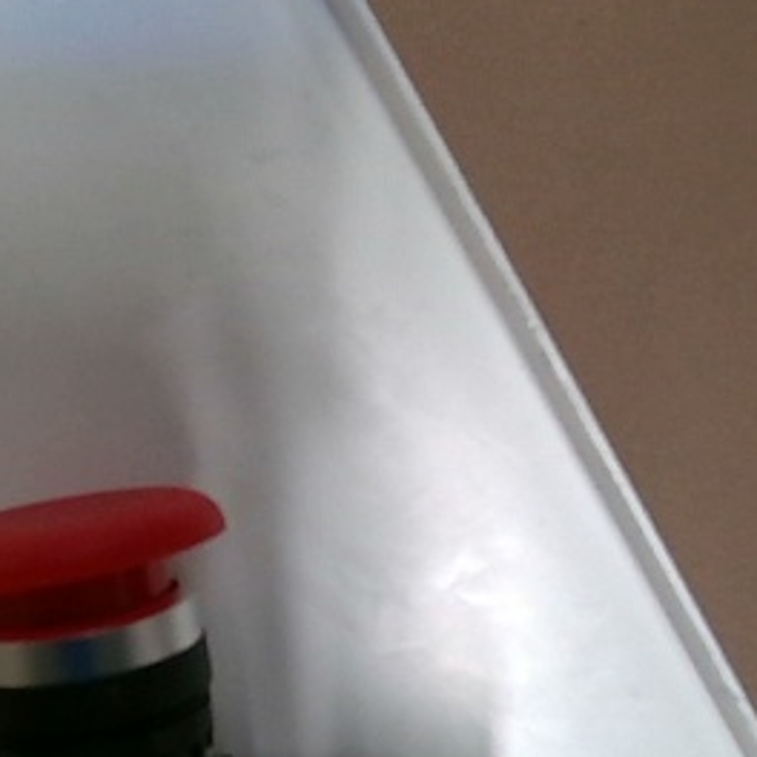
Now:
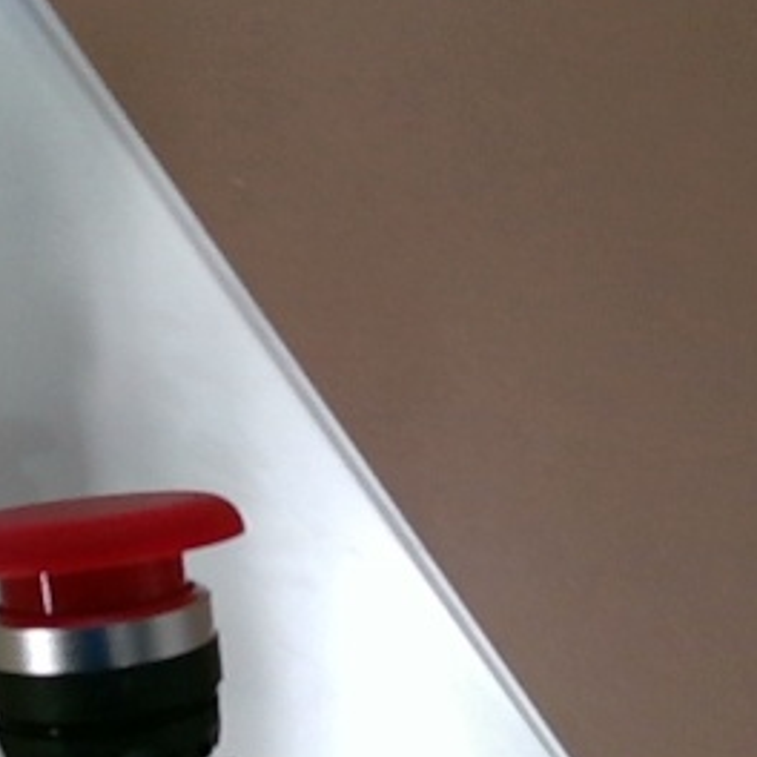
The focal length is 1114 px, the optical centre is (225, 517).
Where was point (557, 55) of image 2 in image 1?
out of view
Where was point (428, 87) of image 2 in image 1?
[684, 31]
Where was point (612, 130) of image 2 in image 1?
out of view
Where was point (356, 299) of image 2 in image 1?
[564, 298]
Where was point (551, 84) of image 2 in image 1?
out of view
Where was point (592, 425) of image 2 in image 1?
out of view
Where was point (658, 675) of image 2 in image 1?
out of view
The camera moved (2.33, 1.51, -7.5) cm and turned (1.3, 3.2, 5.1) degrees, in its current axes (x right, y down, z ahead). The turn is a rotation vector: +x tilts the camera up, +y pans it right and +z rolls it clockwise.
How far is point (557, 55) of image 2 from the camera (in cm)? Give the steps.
Same point in image 1: out of view, so can't triangulate
Depth ≈ 36.8 cm
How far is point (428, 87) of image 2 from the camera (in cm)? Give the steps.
Same point in image 1: (684, 31)
Lens distortion: small
Corrected for the turn = (684, 31) rotated by (-1.3, -3.2, -5.1) degrees = (567, 35)
Shift in x = 567 − 428 = 139 px
Pixels from centre = 567 − 225 = 342 px
Depth = (focal length × move right − pixels from centre × move ahead) ÷ shift = (1114 × 2.33 − 342 × (-7.5)) ÷ 139 = (2595.62 − (-2565)) ÷ 139 = 5160.62 ÷ 139 = 37.1 cm
